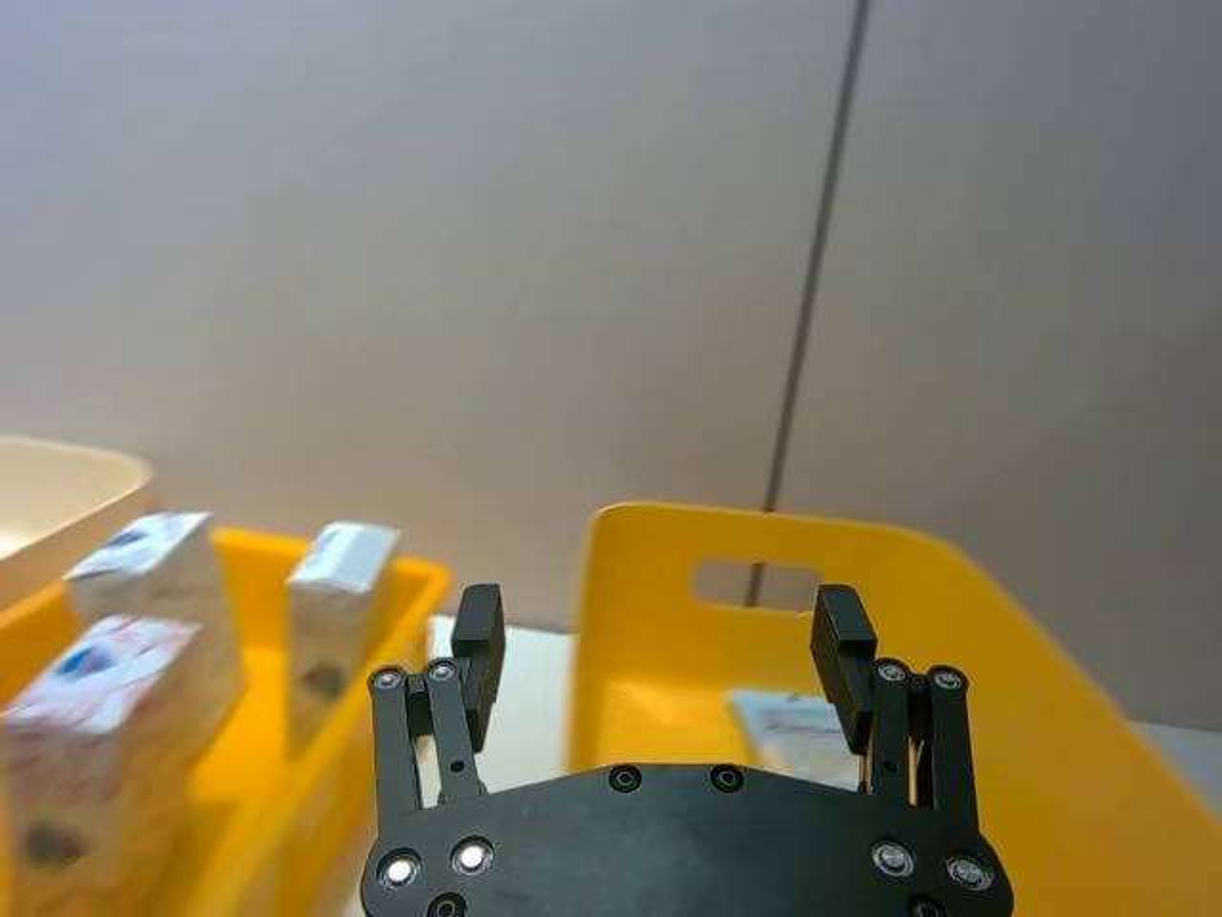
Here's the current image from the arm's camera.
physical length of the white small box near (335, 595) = 10 cm
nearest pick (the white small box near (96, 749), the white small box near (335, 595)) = the white small box near (96, 749)
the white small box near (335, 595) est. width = 3 cm
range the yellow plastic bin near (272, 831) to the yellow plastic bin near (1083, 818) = 29 cm
